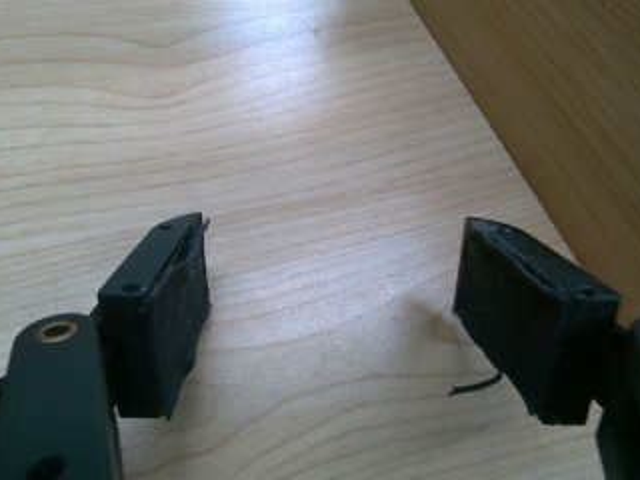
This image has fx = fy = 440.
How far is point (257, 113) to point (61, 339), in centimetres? ~9.8 cm
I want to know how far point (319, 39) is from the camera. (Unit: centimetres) ~16.0 cm
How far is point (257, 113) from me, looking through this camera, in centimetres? ~13.8 cm
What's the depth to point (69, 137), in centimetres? ~12.4 cm
